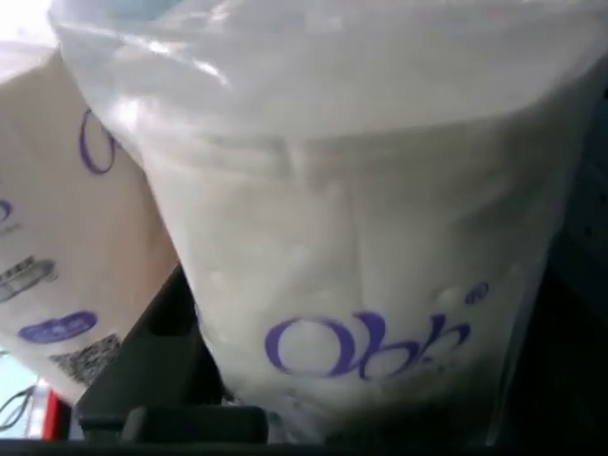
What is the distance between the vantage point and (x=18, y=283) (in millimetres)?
135

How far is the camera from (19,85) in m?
0.109

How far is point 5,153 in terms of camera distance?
0.111 m

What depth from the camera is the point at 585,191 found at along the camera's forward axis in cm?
23.2

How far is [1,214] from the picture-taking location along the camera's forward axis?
0.388ft

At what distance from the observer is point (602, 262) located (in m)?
0.223

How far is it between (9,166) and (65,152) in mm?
16

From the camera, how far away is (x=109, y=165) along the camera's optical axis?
5.72 inches

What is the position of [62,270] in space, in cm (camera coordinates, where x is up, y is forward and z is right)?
(-1.4, 14.0, -8.0)

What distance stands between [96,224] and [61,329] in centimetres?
4.3

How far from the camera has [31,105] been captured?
113 millimetres

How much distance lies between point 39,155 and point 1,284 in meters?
0.045

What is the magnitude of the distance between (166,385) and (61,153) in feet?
0.277

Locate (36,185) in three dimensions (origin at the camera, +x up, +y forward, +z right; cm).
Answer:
(1.2, 12.2, -7.7)

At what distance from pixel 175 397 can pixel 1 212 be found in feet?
0.271

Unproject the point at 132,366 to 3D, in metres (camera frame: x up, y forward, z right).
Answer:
(-0.026, 0.079, -0.032)

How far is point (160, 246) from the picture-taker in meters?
0.178

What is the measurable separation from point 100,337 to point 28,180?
7.2cm
